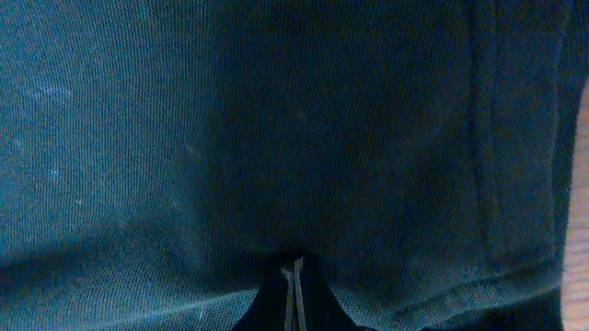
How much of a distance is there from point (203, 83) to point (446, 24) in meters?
0.063

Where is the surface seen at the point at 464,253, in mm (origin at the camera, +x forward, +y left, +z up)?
(89, -52, -27)

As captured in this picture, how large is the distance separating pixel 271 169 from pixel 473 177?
5.7cm

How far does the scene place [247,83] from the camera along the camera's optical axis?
7.8cm

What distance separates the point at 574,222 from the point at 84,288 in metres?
0.149

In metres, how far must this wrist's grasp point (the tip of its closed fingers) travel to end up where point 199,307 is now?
0.033

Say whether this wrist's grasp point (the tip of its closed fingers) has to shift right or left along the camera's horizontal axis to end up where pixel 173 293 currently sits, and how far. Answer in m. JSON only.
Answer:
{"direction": "left", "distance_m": 0.037}

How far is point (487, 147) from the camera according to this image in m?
0.081

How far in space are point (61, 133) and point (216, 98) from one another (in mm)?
47

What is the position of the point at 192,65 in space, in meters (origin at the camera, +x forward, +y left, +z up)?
(0.077, 0.026, 0.025)

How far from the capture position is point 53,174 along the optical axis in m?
0.087

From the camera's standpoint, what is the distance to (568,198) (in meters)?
0.082

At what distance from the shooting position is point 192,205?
0.088m

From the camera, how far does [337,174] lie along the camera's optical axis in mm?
85

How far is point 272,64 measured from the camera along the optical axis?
7.7 cm

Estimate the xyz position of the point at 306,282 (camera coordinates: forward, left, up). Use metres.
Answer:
(0.070, -0.003, -0.028)

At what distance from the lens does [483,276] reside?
0.090 meters

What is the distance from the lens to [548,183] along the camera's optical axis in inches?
3.23

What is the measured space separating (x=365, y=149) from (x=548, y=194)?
53mm

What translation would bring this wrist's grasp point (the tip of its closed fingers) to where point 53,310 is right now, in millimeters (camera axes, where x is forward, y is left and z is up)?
(2, 78, -13)

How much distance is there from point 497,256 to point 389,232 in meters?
0.032
